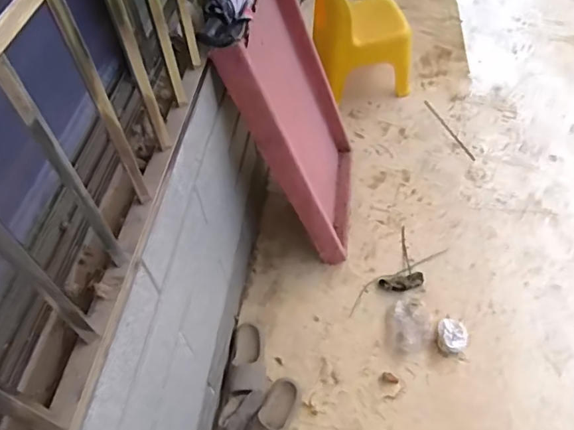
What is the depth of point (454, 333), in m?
1.446
